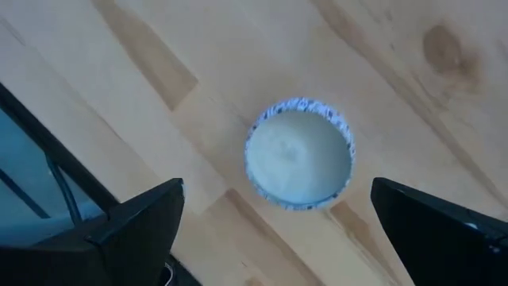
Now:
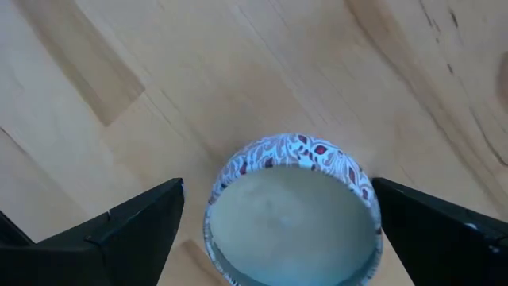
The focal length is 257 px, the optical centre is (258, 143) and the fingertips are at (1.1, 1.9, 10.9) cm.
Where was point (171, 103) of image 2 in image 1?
[216, 90]
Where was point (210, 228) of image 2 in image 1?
[247, 157]
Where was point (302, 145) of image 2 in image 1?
[299, 100]
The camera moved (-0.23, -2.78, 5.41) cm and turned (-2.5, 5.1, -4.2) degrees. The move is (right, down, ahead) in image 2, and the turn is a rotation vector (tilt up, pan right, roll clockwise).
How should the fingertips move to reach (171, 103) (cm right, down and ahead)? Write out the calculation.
In image 1: (216, 90)
Lens distortion: small
Without the rotation = (216, 90) rotated by (2.5, -5.1, 4.2) degrees = (196, 73)
Shift in y = 73 - 103 = -30 px
Pixels from centre = 73 - 143 = -70 px
Depth = (focal length * move down - pixels from centre * move ahead) / shift = (257 * (-2.78) - (-70) * 5.41) / (-30) = (-714.46 - (-378.7)) / (-30) = -335.76 / (-30) = 11.2 cm
Right of the camera = (x - centre x) * depth / focal length = (171 - 258) * 11.2 / 257 = -3.8 cm
Down from the camera = (y - centre y) * depth / focal length = (103 - 143) * 11.2 / 257 = -1.7 cm
Offset = (right, down, depth) - fingertips = (-3.8, -1.7, 11.2) - (1.1, 1.9, 10.9) = (-4.9, -3.6, 0.3) cm
Would closing now pinch that exact spot? no
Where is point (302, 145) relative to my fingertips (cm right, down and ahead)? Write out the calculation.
In image 1: (299, 100)
Lens distortion: small
Without the rotation = (299, 100) rotated by (2.5, -5.1, 4.2) degrees = (279, 91)
Shift in y = 91 - 145 = -54 px
Pixels from centre = 91 - 143 = -52 px
Depth = (focal length * move down - pixels from centre * move ahead) / shift = (257 * (-2.78) - (-52) * 5.41) / (-54) = (-714.46 - (-281.32)) / (-54) = -433.14 / (-54) = 8.0 cm
Right of the camera = (x - centre x) * depth / focal length = (302 - 258) * 8.0 / 257 = 1.4 cm
Down from the camera = (y - centre y) * depth / focal length = (145 - 143) * 8.0 / 257 = 0.1 cm
Offset = (right, down, depth) - fingertips = (1.4, 0.1, 8.0) - (1.1, 1.9, 10.9) = (0.3, -1.8, -2.9) cm
Would closing now pinch that exact spot? no
